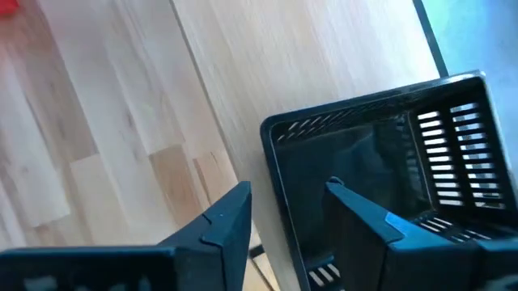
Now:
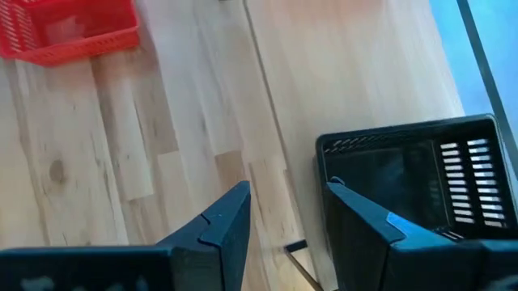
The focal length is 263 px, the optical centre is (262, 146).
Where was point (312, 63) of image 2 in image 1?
[251, 20]
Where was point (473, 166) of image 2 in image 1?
[459, 137]
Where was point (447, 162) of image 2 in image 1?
[427, 136]
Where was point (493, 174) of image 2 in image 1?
[484, 145]
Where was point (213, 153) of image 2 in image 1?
[146, 153]
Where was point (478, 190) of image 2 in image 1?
[467, 166]
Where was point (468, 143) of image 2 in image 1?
[451, 110]
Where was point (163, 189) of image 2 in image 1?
[84, 206]
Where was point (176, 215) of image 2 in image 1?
[105, 236]
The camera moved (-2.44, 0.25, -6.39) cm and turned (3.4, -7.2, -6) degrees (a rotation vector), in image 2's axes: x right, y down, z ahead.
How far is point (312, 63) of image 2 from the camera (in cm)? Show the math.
Match in image 1: (251, 20)
Lens distortion: small
Without the rotation = (251, 20) rotated by (-3.4, 7.2, 6) degrees = (296, 39)
Parallax in y = 39 - 63 = -24 px
Pixels from centre = 39 - 146 = -107 px
Depth = (focal length * move down - pixels from centre * move ahead) / parallax = (263 * 0.25 - (-107) * (-6.39)) / (-24) = (65.75 - 683.73) / (-24) = -617.98 / (-24) = 25.7 cm
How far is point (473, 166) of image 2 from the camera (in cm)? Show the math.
Match in image 1: (459, 137)
Lens distortion: small
Without the rotation = (459, 137) rotated by (-3.4, 7.2, 6) degrees = (516, 177)
Parallax in x = 516 - 473 = 43 px
Pixels from centre = 516 - 262 = 254 px
Depth = (focal length * move right - pixels from centre * move ahead) / parallax = (263 * (-2.44) - 254 * (-6.39)) / 43 = (-641.72 - (-1623.06)) / 43 = 981.34 / 43 = 22.8 cm
